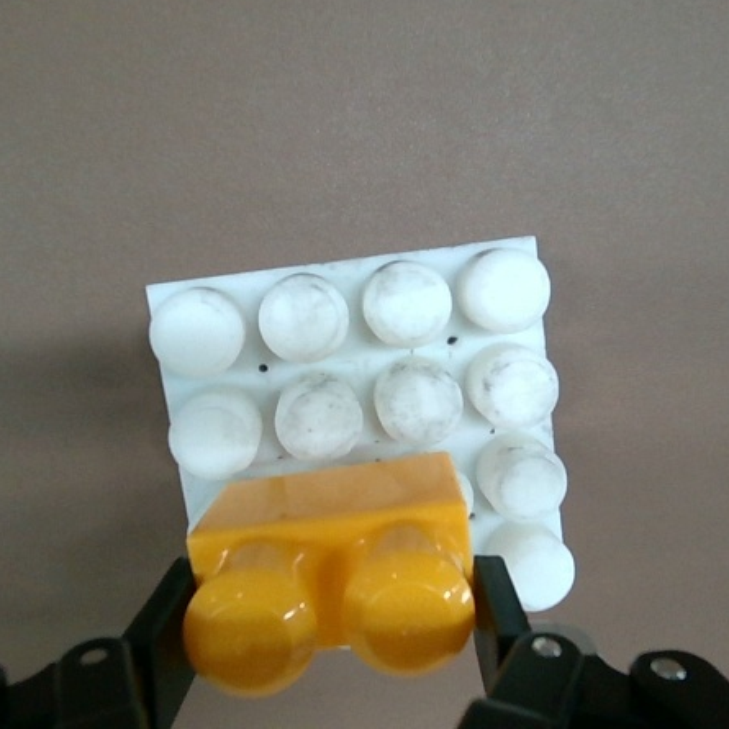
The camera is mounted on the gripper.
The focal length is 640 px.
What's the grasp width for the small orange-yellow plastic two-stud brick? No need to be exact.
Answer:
6 centimeters
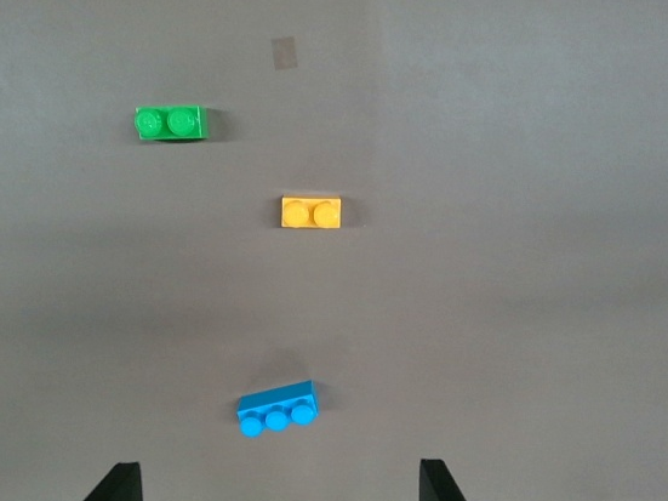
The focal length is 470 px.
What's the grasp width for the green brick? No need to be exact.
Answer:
3 centimeters
